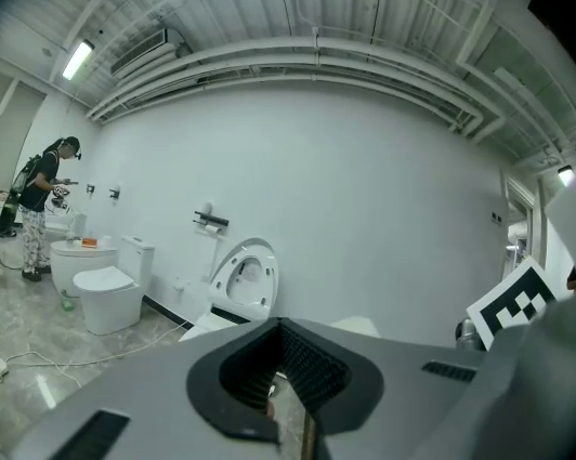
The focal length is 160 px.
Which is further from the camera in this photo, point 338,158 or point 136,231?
point 136,231

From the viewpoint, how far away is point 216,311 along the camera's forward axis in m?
0.874

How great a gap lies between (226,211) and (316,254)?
796 mm

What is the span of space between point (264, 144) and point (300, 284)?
3.908ft

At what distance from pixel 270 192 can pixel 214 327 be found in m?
1.020

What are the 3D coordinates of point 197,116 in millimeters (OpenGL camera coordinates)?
(-1005, 1323, -1514)

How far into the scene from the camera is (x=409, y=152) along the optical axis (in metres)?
1.178

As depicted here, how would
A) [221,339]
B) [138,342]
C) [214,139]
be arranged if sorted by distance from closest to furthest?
1. [221,339]
2. [138,342]
3. [214,139]

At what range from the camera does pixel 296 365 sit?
0.080 m

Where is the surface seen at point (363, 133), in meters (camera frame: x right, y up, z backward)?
(0.649, 0.830, -1.247)

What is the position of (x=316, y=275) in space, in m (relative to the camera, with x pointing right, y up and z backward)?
(0.209, -0.327, -1.143)

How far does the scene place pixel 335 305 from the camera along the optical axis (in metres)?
1.099

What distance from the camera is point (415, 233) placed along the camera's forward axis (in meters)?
1.093

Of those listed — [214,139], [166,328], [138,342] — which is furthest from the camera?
[214,139]

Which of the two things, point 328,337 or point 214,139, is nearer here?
point 328,337

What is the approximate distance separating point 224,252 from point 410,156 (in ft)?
5.784

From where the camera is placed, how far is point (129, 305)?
885 mm

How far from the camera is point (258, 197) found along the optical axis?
4.168 feet

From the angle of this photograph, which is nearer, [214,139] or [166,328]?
[166,328]

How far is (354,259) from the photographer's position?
3.696 feet

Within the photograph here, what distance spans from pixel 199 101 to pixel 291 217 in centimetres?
187.0

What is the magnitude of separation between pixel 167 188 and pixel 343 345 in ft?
6.304

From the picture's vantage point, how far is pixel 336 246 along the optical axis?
45.46 inches
